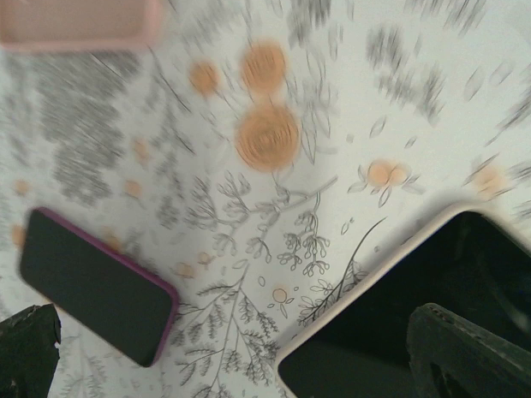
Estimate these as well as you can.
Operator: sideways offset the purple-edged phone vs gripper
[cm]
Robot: left 10.1 centimetres
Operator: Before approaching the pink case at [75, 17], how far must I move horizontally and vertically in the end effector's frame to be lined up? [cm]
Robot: left 11.1 centimetres and up 7.3 centimetres
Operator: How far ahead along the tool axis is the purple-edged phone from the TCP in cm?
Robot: roughly 15.1 centimetres
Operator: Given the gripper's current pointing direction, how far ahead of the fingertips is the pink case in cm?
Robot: roughly 21.5 centimetres
